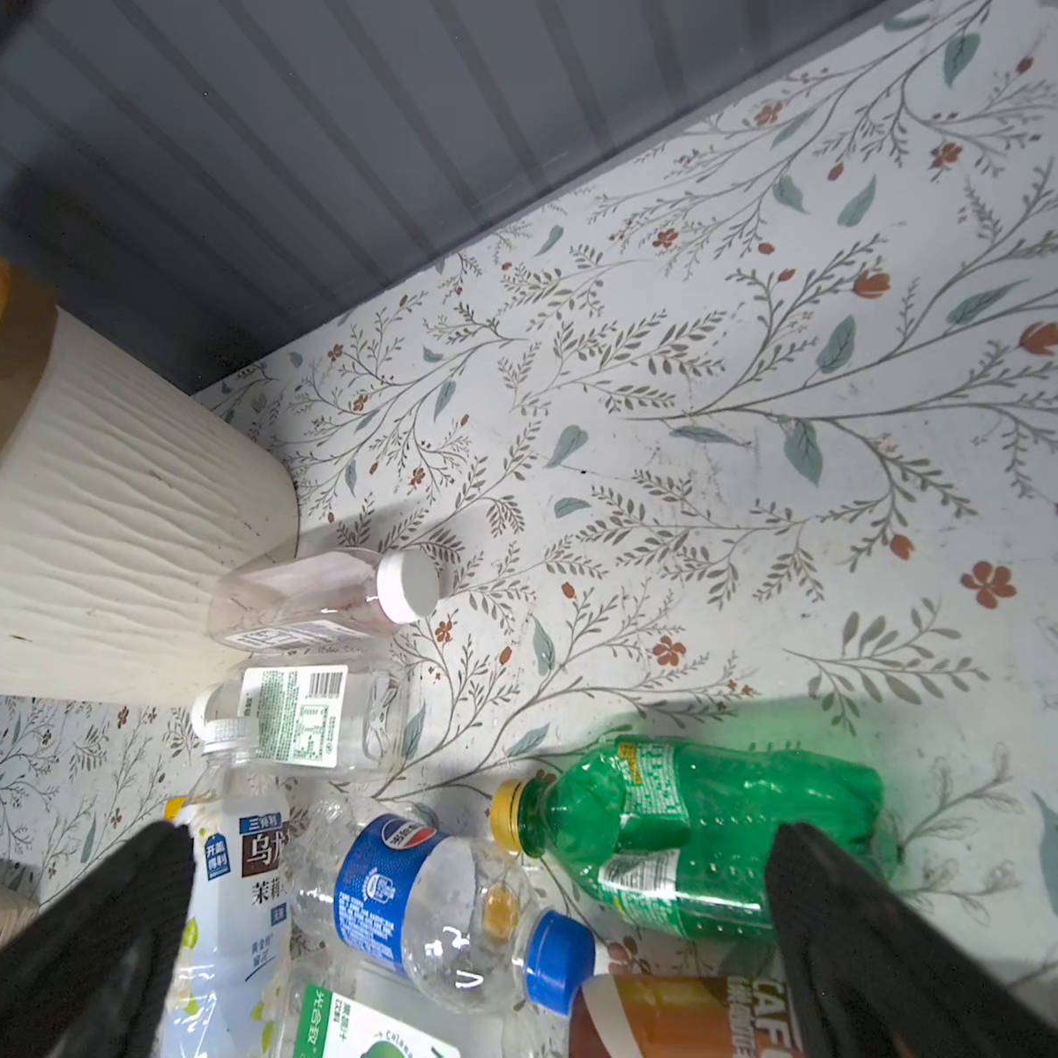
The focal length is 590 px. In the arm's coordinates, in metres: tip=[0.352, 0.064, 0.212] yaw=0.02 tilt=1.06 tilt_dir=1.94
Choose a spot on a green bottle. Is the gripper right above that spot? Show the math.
Green bottle: at (701, 824)
Going straight down, the gripper lands at: (713, 861)
Offset right in the image ≈ -0.004 m
Offset up in the image ≈ 0.011 m
Image right, in the arm's axes = (cos(yaw), sin(yaw)) = (cos(0.02), sin(0.02)) = (1.000, 0.020)
Image up, in the arm's axes = (-sin(yaw), cos(yaw)) = (-0.020, 1.000)
Move = offset right × image right + offset up × image up = -0.004 × (1.000, 0.020) + 0.011 × (-0.020, 1.000) = (-0.004, 0.011) m
Goal = tip + move = (0.352, 0.064) + (-0.004, 0.011) = (0.348, 0.075) m
Length of the move = √((-0.004)² + 0.011²) = 0.012 m
Lined up (within 0.02 m)? 0.012 < 0.02, so yes
